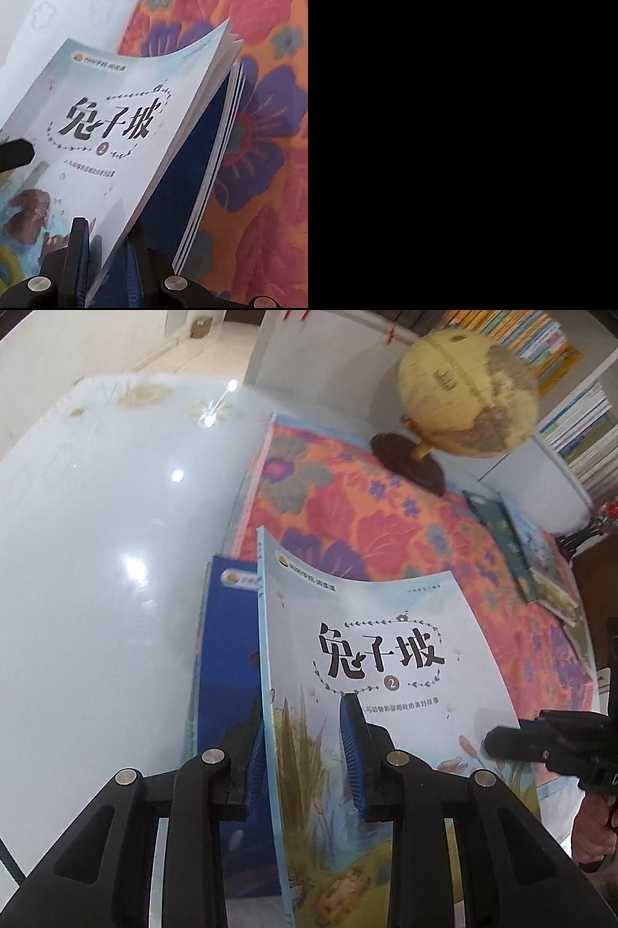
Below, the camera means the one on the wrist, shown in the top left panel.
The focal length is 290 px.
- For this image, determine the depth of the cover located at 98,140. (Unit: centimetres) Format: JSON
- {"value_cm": 18.2}
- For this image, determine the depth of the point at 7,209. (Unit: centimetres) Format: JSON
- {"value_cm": 18.4}
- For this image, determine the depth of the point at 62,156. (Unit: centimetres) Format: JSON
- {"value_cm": 19.0}
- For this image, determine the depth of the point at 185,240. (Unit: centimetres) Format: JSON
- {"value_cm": 18.4}
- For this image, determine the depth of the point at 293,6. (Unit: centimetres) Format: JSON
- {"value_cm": 18.8}
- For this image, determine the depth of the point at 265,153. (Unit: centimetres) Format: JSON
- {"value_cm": 17.9}
